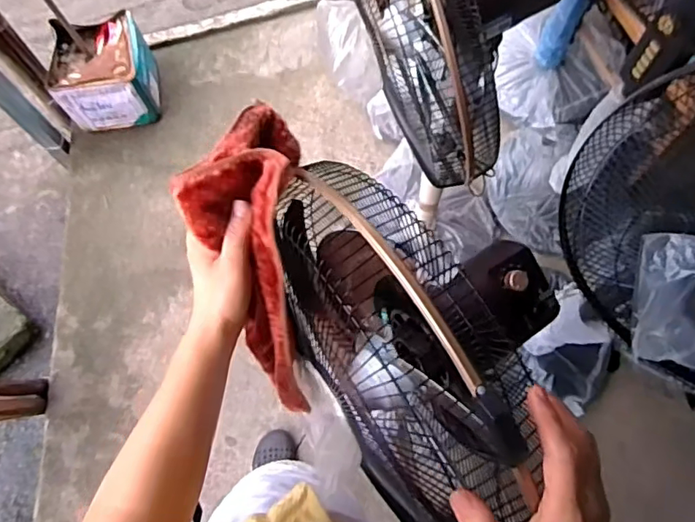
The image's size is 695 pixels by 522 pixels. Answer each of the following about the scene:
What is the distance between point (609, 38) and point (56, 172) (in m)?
1.910

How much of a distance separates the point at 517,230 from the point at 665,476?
0.702 metres

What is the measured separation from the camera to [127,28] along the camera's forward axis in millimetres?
1493

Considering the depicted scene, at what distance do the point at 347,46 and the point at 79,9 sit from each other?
213.4 centimetres

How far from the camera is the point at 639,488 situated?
134.7cm

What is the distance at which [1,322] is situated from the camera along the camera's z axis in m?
1.631

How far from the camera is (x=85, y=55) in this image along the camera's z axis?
5.003ft

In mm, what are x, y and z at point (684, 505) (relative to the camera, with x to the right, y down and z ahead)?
(808, 586, 1317)

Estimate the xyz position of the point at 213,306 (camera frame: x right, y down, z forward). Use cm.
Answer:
(-10.8, 3.7, 44.3)

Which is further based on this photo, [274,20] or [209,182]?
[274,20]

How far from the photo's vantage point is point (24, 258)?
1827 millimetres

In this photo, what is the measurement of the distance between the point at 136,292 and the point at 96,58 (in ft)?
2.111

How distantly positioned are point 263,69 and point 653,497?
1.569 metres

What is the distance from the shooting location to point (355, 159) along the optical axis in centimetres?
162.5

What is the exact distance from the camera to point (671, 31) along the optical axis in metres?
0.912

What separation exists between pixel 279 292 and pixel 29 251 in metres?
1.696

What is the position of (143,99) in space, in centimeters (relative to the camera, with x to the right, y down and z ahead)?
(-56.5, -44.8, 152.2)

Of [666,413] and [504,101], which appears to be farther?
[504,101]

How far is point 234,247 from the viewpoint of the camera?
1.437ft

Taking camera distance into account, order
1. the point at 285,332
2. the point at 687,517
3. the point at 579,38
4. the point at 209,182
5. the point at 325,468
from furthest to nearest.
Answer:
1. the point at 579,38
2. the point at 687,517
3. the point at 325,468
4. the point at 285,332
5. the point at 209,182

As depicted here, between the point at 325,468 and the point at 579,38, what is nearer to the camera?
the point at 325,468

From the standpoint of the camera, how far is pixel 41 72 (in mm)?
1447

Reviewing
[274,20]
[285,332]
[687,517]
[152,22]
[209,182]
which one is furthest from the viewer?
[152,22]
